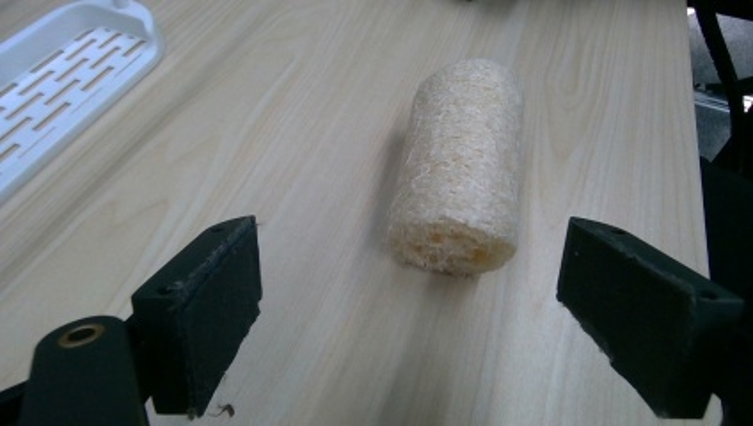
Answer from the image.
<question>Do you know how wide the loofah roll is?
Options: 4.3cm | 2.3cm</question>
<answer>4.3cm</answer>
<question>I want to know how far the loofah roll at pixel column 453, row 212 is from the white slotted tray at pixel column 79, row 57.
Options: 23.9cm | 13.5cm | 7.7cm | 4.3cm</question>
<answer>23.9cm</answer>
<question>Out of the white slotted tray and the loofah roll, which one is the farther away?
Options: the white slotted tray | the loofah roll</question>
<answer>the white slotted tray</answer>
